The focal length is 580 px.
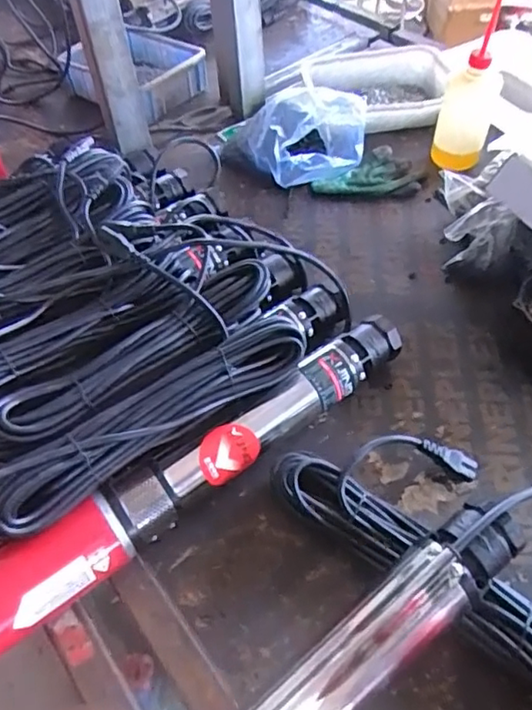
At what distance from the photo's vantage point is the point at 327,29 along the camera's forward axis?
126.7 centimetres

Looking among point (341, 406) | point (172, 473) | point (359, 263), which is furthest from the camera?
point (359, 263)

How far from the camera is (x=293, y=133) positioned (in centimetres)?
84.3

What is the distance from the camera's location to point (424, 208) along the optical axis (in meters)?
0.887

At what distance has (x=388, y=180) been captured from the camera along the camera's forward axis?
0.915m

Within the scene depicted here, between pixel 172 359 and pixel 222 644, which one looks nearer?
pixel 222 644

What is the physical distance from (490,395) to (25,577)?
1.697 ft

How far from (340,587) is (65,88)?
41.22 inches

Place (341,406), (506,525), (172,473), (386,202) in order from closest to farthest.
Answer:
1. (506,525)
2. (172,473)
3. (341,406)
4. (386,202)

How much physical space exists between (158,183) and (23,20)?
781 mm

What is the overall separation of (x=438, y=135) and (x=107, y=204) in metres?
0.547

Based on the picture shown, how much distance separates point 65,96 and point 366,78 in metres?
0.600

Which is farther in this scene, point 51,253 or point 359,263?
point 359,263

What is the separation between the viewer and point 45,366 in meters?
0.615

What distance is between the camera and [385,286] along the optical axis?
31.04 inches

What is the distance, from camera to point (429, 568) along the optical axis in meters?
0.483

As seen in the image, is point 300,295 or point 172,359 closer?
point 172,359

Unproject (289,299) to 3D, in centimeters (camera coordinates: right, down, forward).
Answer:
(2.8, -6.9, 71.4)

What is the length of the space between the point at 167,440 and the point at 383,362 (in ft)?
0.910

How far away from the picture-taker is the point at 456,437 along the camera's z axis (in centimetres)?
65.9

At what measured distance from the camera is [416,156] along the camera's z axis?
96.2 centimetres

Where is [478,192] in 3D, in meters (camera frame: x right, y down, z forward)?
(0.300, -0.231, 0.827)

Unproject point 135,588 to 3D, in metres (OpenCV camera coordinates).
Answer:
(-0.127, 0.225, 0.578)
